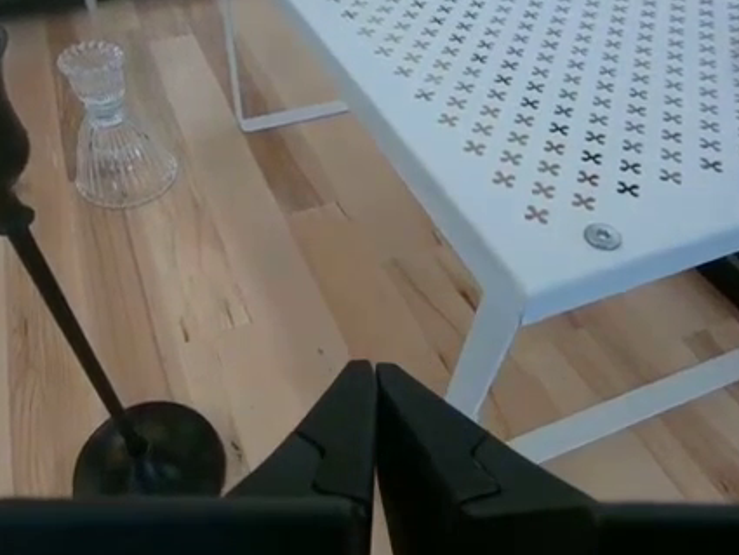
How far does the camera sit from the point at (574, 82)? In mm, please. 207 millimetres.
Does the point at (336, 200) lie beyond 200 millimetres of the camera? Yes.
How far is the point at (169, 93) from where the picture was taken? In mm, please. 458 millimetres.
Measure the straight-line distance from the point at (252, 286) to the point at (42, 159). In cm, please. 20.1 centimetres.
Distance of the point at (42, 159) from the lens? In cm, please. 39.2 centimetres.
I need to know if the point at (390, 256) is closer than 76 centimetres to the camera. Yes.
